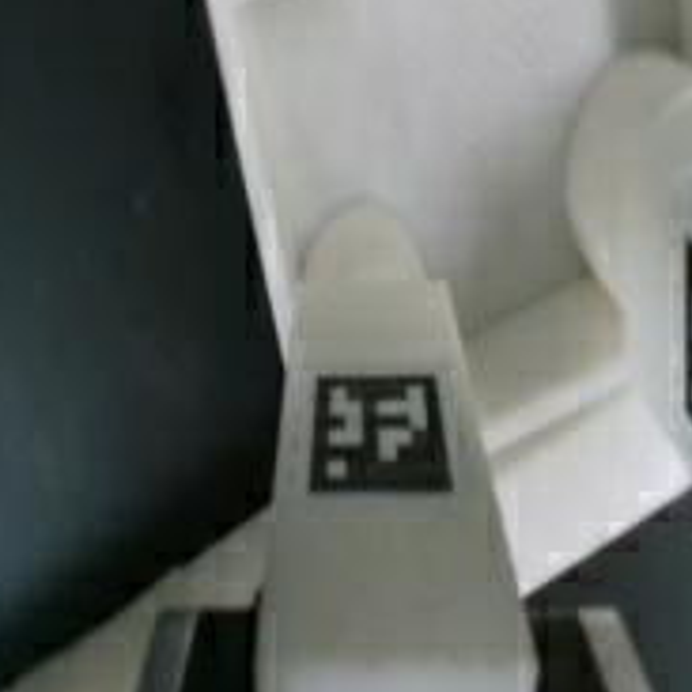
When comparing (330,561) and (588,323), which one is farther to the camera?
(588,323)

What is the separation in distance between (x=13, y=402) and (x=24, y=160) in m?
0.036

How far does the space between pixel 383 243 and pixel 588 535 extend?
0.059 meters

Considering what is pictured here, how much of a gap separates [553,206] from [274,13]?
0.237 feet

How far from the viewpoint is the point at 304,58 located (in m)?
0.133

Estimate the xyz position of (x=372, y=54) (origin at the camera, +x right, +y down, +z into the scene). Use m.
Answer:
(0.006, -0.037, 0.134)

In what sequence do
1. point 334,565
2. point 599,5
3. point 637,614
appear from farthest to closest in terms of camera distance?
point 637,614
point 599,5
point 334,565

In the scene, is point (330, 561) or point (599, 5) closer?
point (330, 561)

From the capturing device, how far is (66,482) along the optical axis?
15.5 centimetres

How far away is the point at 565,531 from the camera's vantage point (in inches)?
5.29

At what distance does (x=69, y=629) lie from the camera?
0.165 meters

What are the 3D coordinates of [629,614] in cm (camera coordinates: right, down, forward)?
(8.6, 4.6, 18.2)

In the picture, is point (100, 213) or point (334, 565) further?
point (100, 213)

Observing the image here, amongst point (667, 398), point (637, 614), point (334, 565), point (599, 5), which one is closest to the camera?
point (334, 565)

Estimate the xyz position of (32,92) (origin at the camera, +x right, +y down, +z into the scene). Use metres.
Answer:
(-0.069, -0.031, 0.132)

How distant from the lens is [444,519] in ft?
0.240

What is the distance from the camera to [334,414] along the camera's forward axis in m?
0.084

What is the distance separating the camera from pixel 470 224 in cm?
14.6

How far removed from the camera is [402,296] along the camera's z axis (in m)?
0.100

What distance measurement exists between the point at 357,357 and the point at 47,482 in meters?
0.103

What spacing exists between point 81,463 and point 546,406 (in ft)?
0.375

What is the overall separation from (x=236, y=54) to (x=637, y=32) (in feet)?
0.304

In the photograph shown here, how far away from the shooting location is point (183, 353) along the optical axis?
0.490 feet
